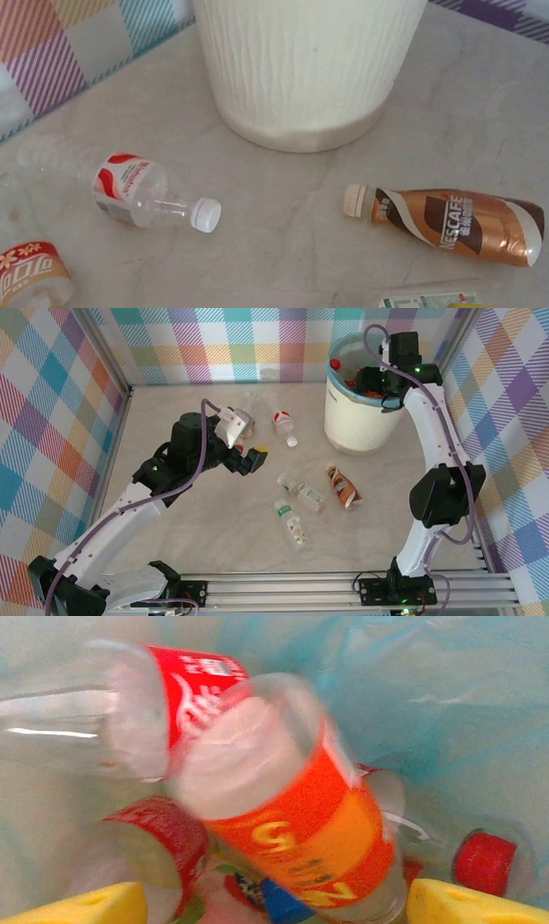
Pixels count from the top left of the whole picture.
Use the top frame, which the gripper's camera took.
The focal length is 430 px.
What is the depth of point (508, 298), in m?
0.373
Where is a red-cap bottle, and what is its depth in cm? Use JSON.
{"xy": [31, 284], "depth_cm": 35.6}
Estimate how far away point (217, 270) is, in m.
0.415
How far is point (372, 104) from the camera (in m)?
0.454
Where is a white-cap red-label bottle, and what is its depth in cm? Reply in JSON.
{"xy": [144, 196], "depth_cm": 41.1}
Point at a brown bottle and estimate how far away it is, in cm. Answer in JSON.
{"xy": [456, 224], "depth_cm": 36.8}
